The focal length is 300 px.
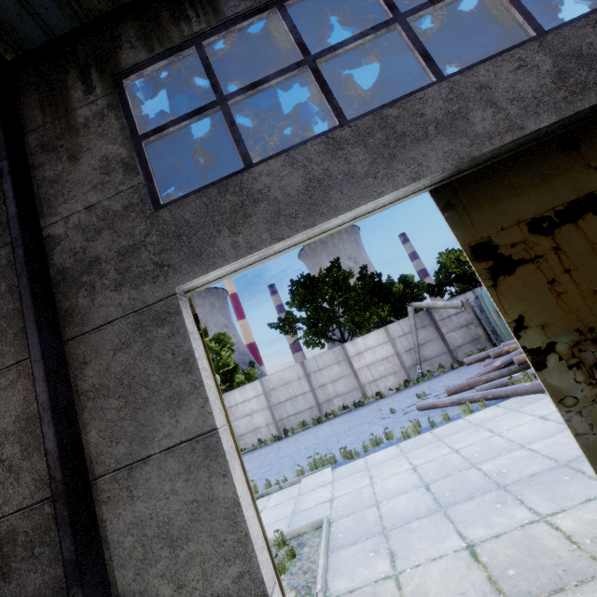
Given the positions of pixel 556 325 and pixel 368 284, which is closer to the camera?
pixel 556 325

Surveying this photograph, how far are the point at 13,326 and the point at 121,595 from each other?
272cm

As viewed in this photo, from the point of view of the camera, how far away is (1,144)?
3352 mm

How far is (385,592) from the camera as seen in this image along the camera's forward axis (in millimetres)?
3660

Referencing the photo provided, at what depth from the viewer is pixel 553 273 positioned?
8.92ft

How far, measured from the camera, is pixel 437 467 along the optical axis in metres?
6.27

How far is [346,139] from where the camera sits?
305 centimetres

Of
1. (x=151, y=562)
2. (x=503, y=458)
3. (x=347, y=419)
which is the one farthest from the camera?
(x=347, y=419)

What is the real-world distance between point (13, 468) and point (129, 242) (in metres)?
2.38

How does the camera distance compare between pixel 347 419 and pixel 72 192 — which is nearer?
pixel 72 192

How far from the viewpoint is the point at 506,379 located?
31.1ft

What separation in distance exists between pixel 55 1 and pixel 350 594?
835 cm

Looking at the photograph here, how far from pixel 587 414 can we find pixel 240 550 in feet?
9.98

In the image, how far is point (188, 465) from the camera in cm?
259

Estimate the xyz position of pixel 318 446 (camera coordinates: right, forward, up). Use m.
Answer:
(0.82, 12.23, -6.06)

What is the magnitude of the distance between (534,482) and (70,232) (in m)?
7.15

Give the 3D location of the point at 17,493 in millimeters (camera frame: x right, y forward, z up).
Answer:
(-2587, 2746, -1798)

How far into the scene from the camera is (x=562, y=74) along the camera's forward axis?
9.46ft

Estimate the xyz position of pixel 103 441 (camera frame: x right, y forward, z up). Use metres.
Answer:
(-1.79, 2.74, -1.31)

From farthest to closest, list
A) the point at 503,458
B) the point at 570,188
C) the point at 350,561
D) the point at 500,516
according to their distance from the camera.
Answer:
the point at 503,458 > the point at 350,561 > the point at 500,516 > the point at 570,188

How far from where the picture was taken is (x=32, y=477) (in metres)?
2.76

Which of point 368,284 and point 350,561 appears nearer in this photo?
point 350,561

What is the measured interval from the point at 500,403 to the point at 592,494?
200 inches
